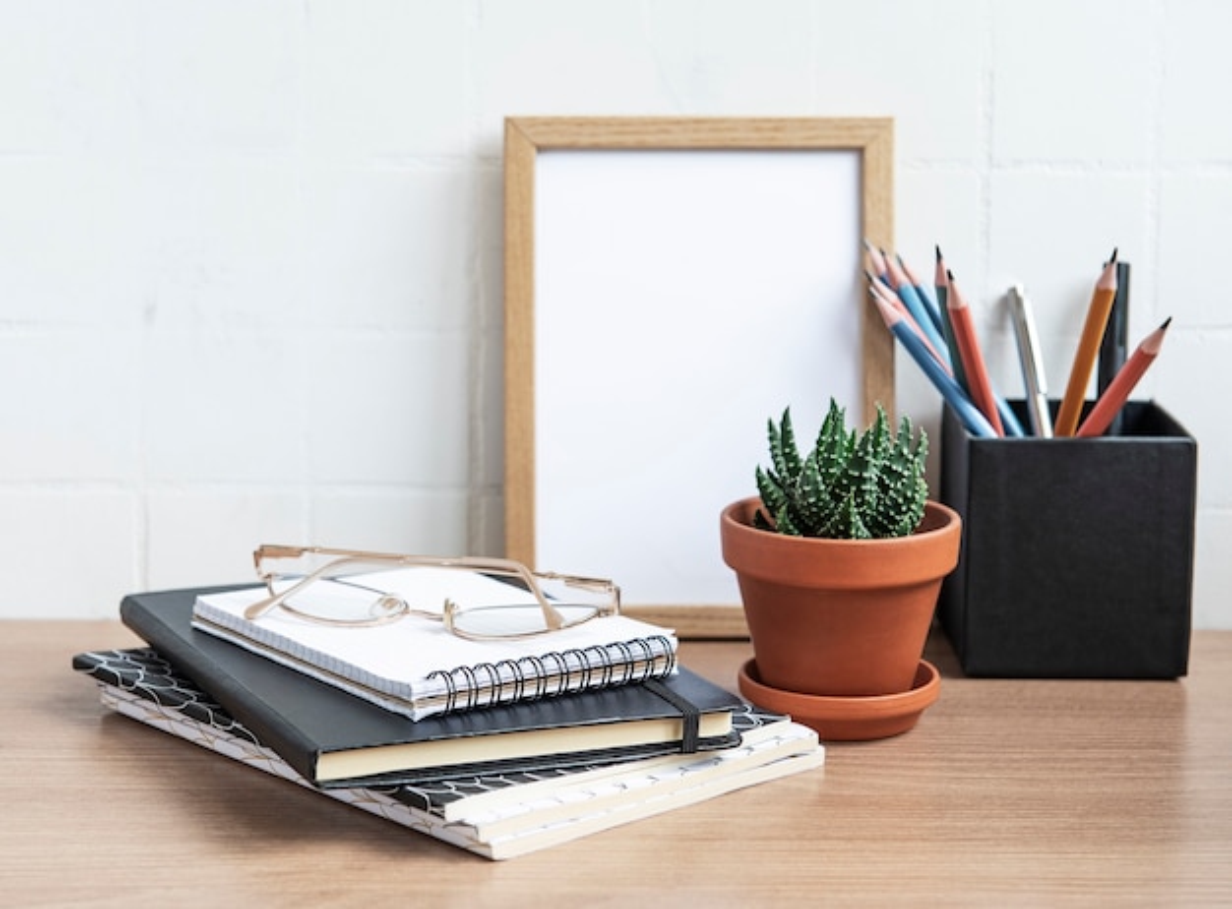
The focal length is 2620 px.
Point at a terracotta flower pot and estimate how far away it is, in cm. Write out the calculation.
Location: (839, 603)
Edges: (742, 599), (935, 603)
Size in pixels = sqrt((935 - 742)^2 + (603 - 599)^2) = 193 px
Real size: about 7.3 cm
Distance from the camera = focal length * real size / size in pixels = 2620 * 7.3 / 193 = 99.1 cm
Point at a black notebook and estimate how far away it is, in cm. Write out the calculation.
Location: (445, 738)
Edges: (121, 614), (729, 744)
Size in pixels = sqrt((729 - 121)^2 + (744 - 614)^2) = 622 px
Real size: about 21.8 cm
Distance from the camera = focal length * real size / size in pixels = 2620 * 21.8 / 622 = 91.8 cm
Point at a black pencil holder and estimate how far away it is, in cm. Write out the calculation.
Location: (1073, 549)
Edges: (1020, 675), (1132, 402)
Size in pixels = sqrt((1132 - 1020)^2 + (675 - 402)^2) = 295 px
Real size: about 12.0 cm
Distance from the camera = focal length * real size / size in pixels = 2620 * 12.0 / 295 = 106.6 cm
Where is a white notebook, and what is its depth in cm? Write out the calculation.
Location: (437, 654)
Edges: (193, 626), (674, 662)
Size in pixels = sqrt((674 - 193)^2 + (662 - 626)^2) = 482 px
Real size: about 17.3 cm
Distance from the camera = focal length * real size / size in pixels = 2620 * 17.3 / 482 = 94.0 cm
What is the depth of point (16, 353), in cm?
117.2
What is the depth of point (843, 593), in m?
0.98
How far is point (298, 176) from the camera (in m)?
1.16
